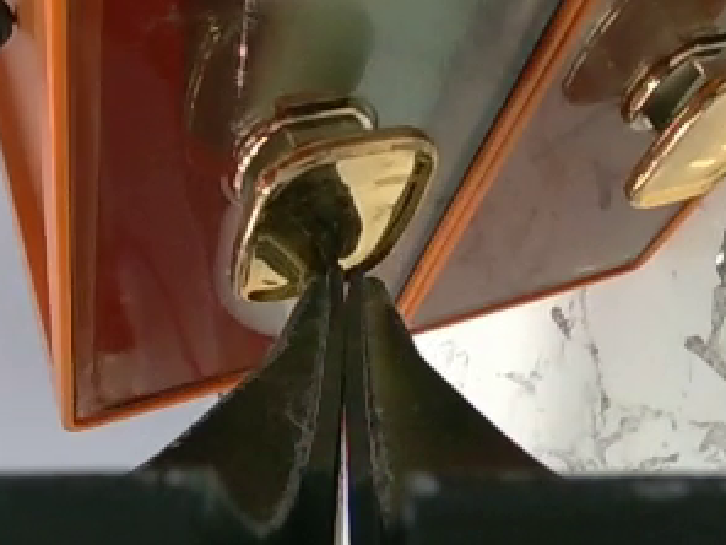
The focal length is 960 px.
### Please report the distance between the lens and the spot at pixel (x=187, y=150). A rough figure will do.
13 cm

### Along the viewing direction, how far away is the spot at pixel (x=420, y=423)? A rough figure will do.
9 cm

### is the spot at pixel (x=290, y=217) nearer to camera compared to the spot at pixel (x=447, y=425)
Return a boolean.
false

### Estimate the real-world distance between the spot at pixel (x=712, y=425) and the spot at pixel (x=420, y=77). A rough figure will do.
15 cm

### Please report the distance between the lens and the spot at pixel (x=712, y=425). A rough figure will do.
25 cm

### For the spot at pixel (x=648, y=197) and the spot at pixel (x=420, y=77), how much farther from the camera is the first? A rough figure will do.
4 cm

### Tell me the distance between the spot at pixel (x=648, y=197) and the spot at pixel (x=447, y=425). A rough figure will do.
10 cm

